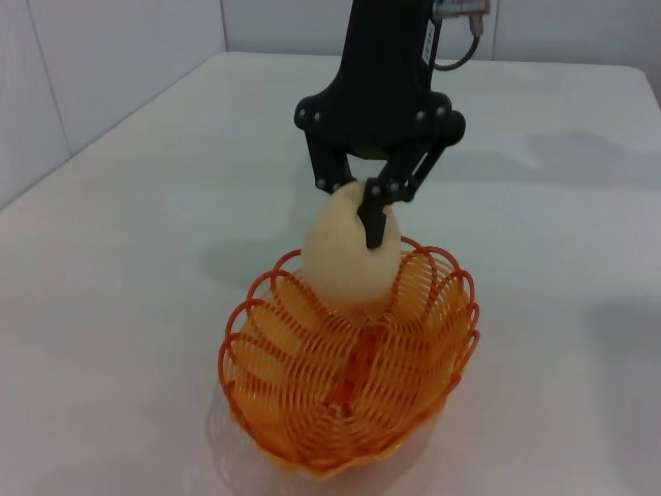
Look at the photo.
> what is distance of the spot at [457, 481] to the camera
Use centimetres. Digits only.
31.4
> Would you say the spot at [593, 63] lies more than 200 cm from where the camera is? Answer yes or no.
no
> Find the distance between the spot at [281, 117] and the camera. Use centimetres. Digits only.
71.8
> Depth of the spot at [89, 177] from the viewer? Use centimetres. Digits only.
60.1
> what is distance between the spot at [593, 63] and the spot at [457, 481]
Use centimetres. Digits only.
70.8
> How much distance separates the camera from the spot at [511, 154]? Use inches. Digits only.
24.5
